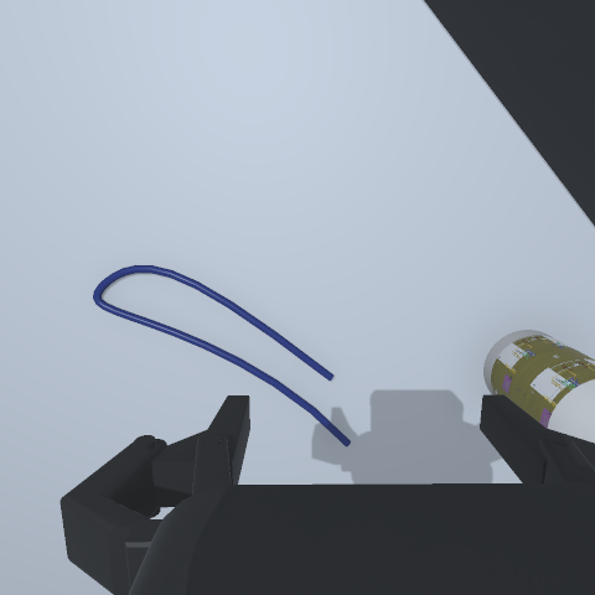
Measure the sideways offset of the bottle at (589, 399) from the jaws.
Options: 129 mm left | 129 mm right
Answer: 129 mm right
Measure the sideways offset of pixel (120, 348) from the jaws.
Options: 161 mm right | 161 mm left
Answer: 161 mm left
Measure the sideways offset of pixel (383, 269) from the jaws.
Options: 42 mm left | 42 mm right
Answer: 42 mm right
Would moving the gripper 100 mm in its pointing direction leave it still before pixel (383, 269)?
Options: Yes | No
Answer: Yes
how far ahead of the gripper tips is the bottle at (589, 399) along its axis
Options: 55 mm | 85 mm | 131 mm | 202 mm
Answer: 85 mm
how far is pixel (341, 327) away from the gripper tips
Options: 33 mm | 61 mm | 111 mm | 203 mm
Answer: 203 mm
Along the gripper's pointing direction, how far is the fingertip plane from pixel (120, 348)?
Options: 206 mm | 930 mm | 438 mm | 1975 mm
Answer: 206 mm
